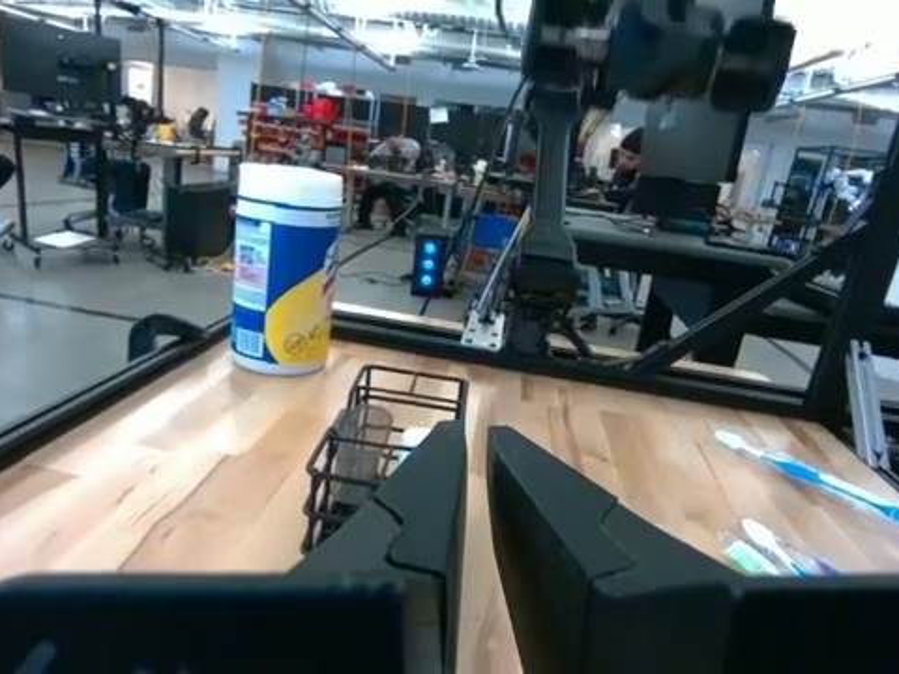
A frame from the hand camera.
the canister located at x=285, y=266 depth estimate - 512 millimeters
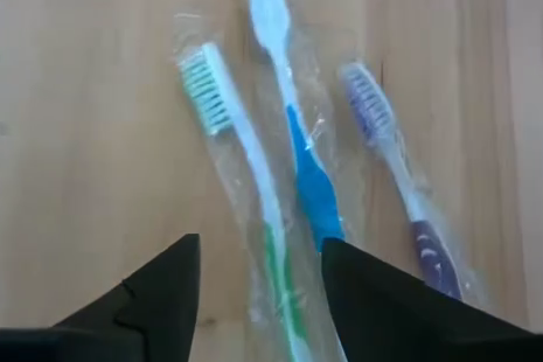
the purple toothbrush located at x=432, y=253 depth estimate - 144 millimeters
